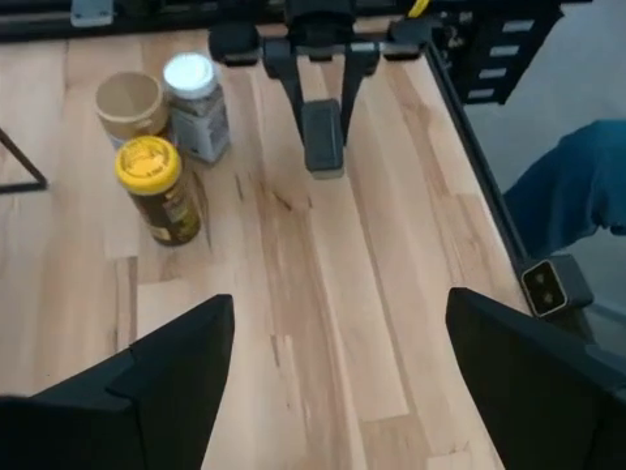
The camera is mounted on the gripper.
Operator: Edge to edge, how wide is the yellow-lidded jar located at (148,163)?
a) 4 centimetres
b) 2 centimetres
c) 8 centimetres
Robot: a
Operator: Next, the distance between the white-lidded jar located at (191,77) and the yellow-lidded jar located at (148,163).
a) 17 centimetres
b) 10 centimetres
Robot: b
